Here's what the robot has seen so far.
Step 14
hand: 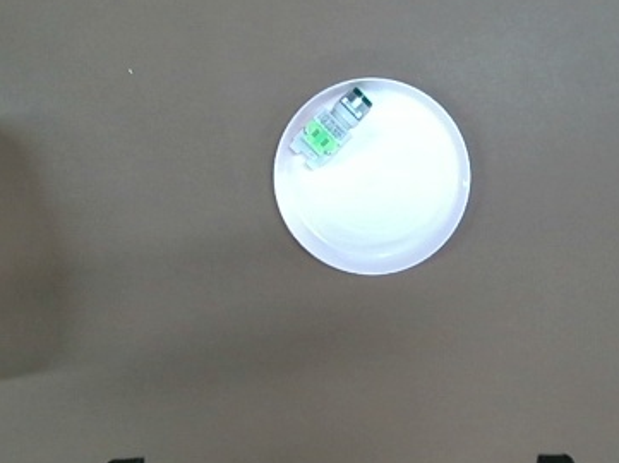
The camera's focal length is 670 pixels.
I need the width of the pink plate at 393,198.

0.186 metres

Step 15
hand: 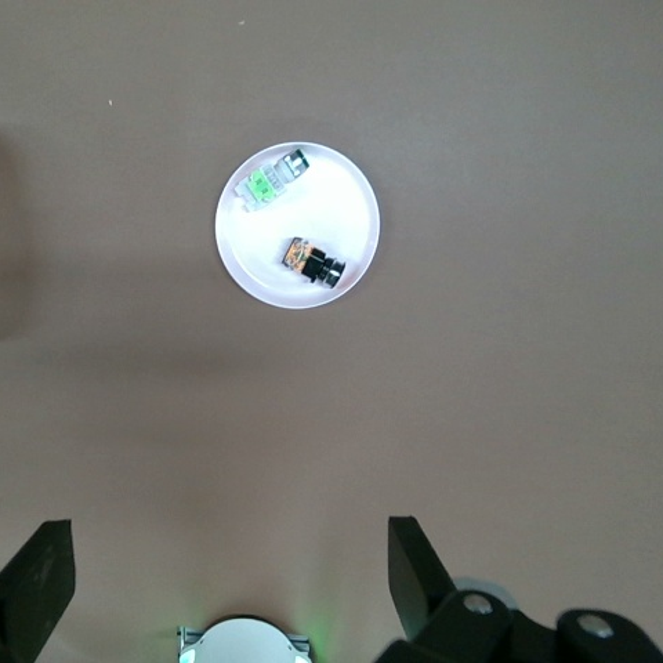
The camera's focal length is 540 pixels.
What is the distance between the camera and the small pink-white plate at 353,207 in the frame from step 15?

0.607 metres

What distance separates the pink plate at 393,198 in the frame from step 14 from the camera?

0.641 metres

